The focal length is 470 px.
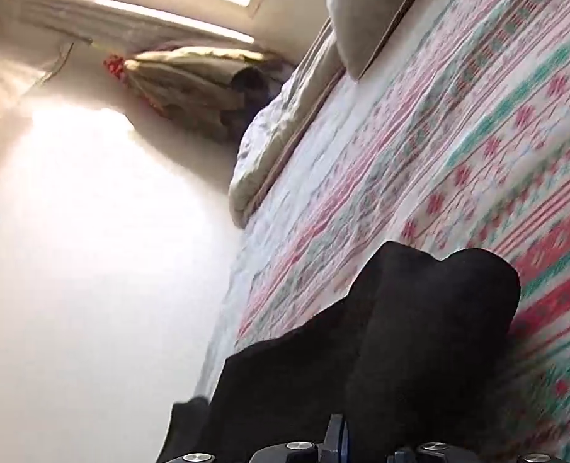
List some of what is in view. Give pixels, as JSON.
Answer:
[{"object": "pants", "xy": [427, 329]}]

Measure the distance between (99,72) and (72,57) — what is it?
0.217 metres

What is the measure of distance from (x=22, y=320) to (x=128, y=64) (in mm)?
1453

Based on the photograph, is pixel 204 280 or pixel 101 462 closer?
pixel 101 462

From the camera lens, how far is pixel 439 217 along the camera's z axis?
0.939ft

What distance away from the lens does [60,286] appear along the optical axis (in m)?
1.707

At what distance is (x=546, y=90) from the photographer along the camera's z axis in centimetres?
22.5

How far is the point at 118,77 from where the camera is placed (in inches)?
98.81

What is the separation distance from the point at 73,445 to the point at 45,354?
1.148 feet

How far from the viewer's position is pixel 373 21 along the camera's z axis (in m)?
0.733

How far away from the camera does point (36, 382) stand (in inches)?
56.40

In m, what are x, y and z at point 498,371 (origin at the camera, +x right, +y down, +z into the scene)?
(0.089, 0.057, 0.176)

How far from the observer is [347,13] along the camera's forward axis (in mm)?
766

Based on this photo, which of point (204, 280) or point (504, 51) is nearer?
point (504, 51)

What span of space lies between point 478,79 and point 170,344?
1.631 metres

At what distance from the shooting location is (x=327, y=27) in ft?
4.053

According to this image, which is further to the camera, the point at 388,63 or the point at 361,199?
the point at 388,63

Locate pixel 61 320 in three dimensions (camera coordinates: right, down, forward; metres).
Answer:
(-0.858, 0.297, 1.622)
